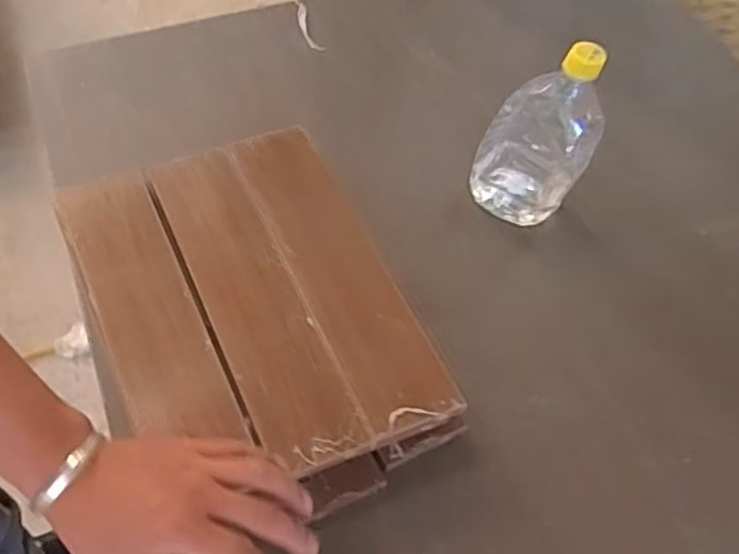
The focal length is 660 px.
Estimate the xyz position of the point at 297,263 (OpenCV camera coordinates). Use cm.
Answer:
(-6.8, -1.2, 59.2)

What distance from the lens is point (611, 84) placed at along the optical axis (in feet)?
2.699

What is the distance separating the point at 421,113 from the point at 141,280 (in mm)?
407

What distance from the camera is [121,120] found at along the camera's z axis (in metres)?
0.738

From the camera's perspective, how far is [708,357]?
0.681m

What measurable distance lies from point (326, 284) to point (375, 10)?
475 millimetres

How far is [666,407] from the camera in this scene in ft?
2.127

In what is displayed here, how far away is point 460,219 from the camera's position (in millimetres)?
734

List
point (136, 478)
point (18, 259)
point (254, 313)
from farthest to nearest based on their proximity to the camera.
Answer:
1. point (18, 259)
2. point (254, 313)
3. point (136, 478)

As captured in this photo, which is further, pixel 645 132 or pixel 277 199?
pixel 645 132

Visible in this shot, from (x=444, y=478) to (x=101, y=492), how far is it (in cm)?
31.5

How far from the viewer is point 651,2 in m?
0.911

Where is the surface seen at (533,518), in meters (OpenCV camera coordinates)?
(0.136, 0.208, 0.585)

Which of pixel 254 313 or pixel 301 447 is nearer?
pixel 301 447

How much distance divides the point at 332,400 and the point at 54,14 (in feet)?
5.991

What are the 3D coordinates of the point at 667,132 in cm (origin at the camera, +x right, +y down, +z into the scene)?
(32.4, -15.8, 81.8)

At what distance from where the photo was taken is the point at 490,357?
644 millimetres

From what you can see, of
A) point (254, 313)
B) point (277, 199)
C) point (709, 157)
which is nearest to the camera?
point (254, 313)

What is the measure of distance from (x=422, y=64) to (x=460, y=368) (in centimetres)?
41.1

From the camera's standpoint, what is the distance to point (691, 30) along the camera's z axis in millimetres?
887

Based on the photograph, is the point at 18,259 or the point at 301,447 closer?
the point at 301,447

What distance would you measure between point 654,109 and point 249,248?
0.515m

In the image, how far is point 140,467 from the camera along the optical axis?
381mm
